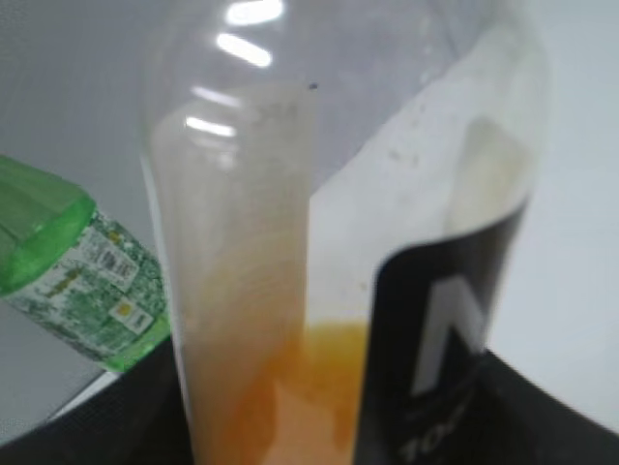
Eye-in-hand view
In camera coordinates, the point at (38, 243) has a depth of 220 mm.
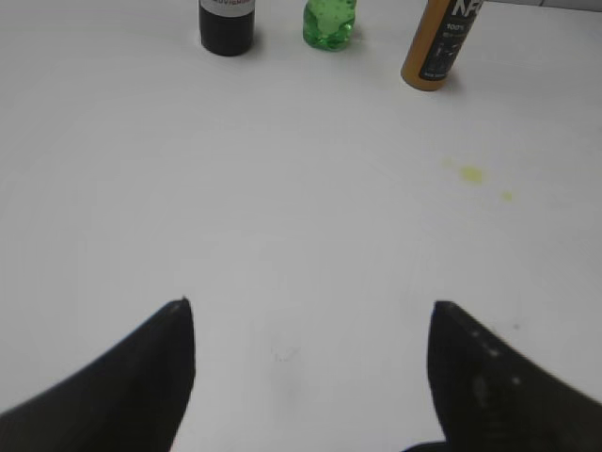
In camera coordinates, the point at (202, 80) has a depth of 478 mm.
